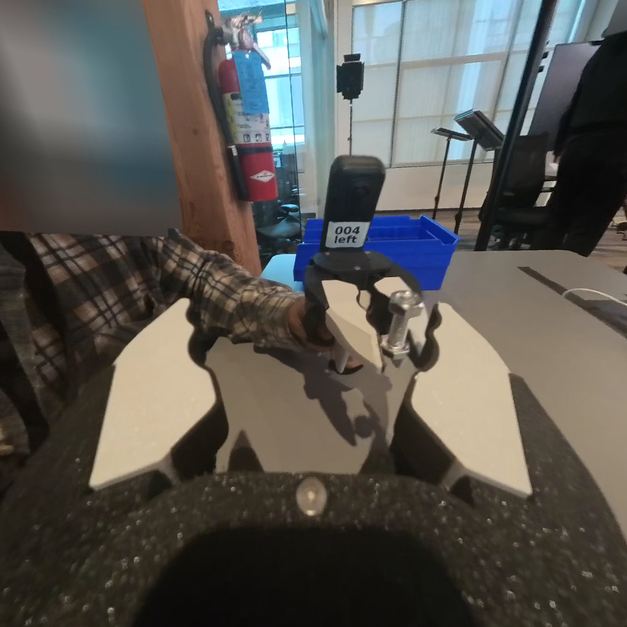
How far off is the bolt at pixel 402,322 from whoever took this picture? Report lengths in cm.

14.3 cm.

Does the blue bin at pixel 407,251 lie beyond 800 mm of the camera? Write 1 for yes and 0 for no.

0

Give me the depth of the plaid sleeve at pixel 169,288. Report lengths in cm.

39.5 cm.

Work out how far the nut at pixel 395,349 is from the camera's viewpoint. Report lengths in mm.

152 mm.

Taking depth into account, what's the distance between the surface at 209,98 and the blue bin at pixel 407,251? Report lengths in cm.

58.1 cm.

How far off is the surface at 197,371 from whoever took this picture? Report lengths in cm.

8.0 cm.

